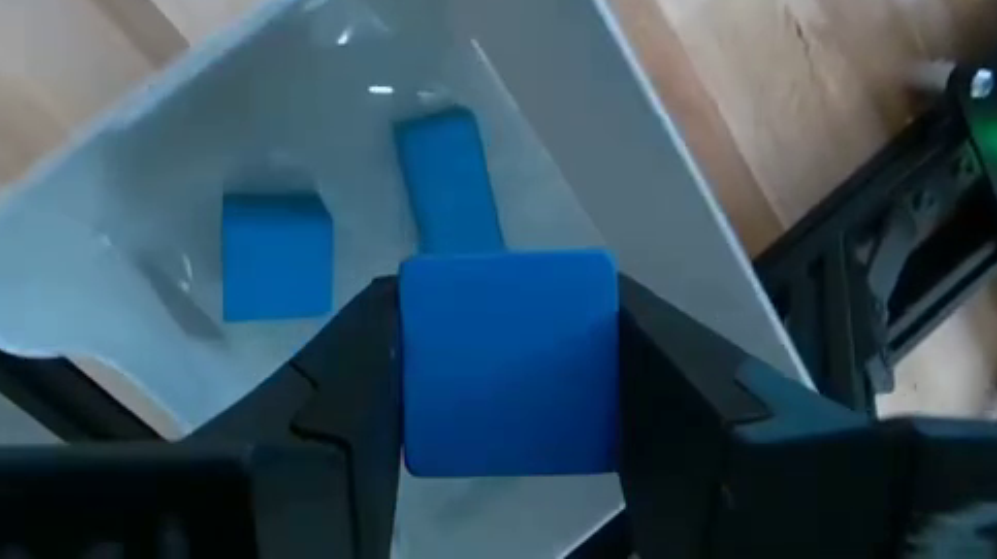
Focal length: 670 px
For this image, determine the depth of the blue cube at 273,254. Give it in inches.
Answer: ~7.2 in
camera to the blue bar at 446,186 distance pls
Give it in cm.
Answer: ~21.2 cm
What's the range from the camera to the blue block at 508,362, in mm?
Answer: ~91 mm
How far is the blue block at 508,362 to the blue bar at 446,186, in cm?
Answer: ~12.4 cm
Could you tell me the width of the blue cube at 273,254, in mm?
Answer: ~30 mm
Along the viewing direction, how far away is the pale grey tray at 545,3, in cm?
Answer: ~16.3 cm
